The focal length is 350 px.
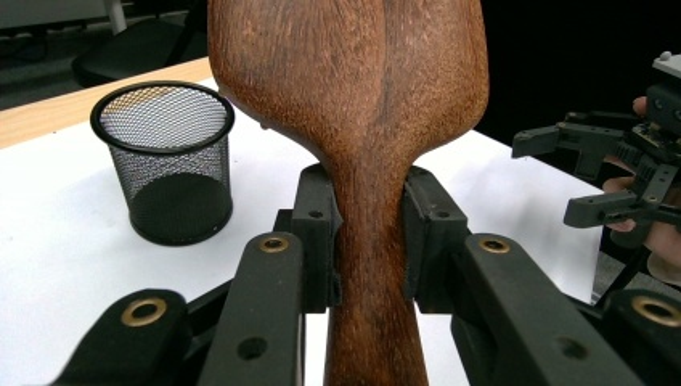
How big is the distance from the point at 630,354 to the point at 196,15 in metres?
0.91

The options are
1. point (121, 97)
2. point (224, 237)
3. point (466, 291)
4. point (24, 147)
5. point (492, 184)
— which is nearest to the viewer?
point (466, 291)

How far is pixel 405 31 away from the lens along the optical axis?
0.275ft

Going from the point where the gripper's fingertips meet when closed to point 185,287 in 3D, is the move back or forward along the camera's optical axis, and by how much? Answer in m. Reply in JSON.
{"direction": "forward", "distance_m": 0.143}

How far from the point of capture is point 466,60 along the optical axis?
3.43 inches

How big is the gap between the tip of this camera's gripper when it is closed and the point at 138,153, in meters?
0.17

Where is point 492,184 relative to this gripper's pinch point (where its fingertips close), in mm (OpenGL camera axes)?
(172, 13, -306)

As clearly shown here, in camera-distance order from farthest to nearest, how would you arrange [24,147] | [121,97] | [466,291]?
[24,147], [121,97], [466,291]

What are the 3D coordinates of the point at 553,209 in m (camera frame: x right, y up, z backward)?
(0.247, -0.019, -0.403)

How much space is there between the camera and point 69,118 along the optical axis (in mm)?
392

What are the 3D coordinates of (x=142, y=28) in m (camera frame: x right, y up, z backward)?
(-0.605, 0.503, -1.053)

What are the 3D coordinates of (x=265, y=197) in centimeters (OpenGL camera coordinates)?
(-7.2, -0.3, -33.5)

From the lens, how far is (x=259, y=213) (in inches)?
12.52

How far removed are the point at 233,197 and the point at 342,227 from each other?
26.1cm

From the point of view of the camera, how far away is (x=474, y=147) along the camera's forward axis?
1.540 feet

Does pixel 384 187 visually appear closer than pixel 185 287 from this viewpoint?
Yes

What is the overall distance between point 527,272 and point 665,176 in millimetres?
265

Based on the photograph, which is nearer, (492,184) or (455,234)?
(455,234)

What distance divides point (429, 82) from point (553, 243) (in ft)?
1.16

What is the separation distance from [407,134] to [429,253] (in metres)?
0.03

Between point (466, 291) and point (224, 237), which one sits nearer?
point (466, 291)

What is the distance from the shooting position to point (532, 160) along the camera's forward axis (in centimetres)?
47.2

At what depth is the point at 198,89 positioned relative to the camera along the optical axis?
270 millimetres

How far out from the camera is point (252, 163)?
365 millimetres

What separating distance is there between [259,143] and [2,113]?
28.2 centimetres

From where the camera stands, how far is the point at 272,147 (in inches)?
15.38

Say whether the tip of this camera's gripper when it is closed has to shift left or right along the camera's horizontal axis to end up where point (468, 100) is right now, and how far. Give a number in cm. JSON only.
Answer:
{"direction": "right", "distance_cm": 2.3}
